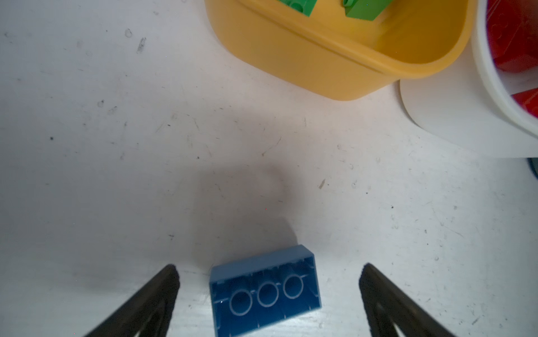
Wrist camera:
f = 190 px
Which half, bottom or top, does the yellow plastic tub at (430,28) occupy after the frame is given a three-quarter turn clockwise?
Top
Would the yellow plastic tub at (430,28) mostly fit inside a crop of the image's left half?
No
